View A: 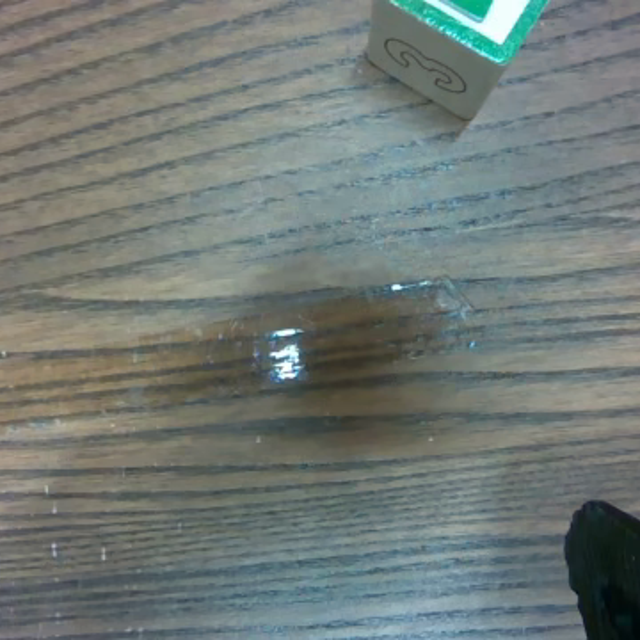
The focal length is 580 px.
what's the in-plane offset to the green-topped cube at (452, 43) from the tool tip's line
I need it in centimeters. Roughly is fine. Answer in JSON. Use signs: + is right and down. {"right_cm": 3, "down_cm": -7}
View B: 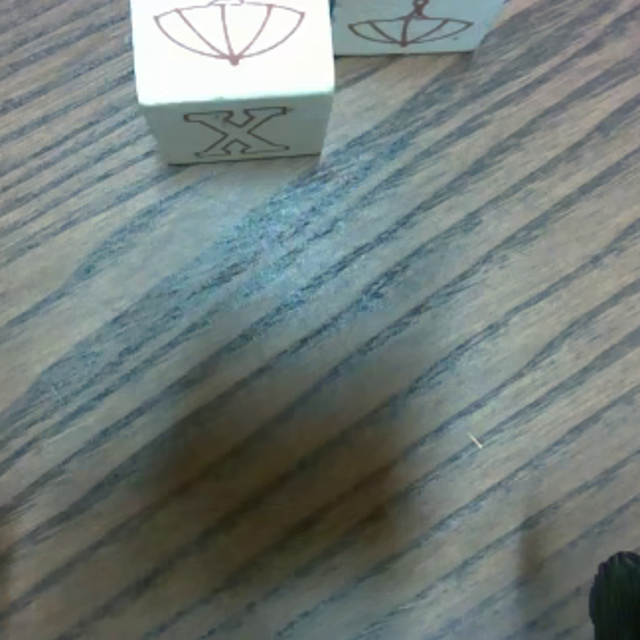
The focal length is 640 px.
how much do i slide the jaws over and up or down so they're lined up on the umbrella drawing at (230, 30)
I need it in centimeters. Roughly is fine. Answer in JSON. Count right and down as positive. {"right_cm": -1, "down_cm": -7}
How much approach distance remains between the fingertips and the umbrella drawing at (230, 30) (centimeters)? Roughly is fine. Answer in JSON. {"estimate_cm": 3}
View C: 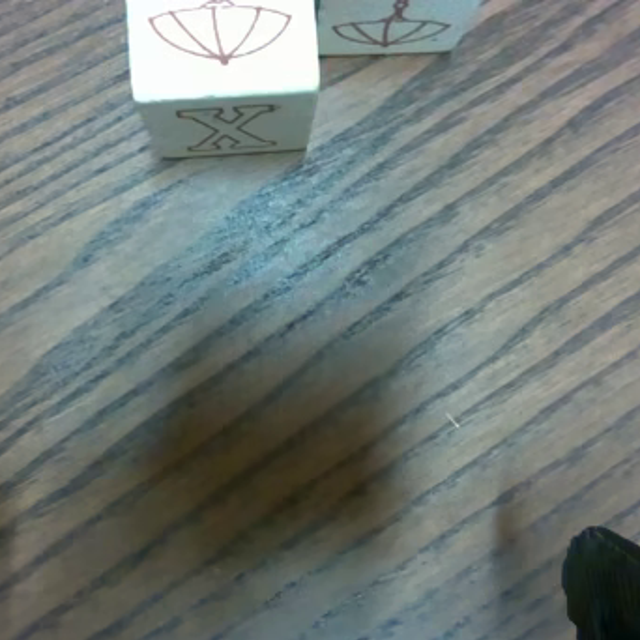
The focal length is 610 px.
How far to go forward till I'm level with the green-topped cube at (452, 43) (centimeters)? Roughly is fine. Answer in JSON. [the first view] {"estimate_cm": 5}
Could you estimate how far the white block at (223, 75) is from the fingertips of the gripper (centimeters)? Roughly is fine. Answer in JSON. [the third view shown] {"estimate_cm": 8}
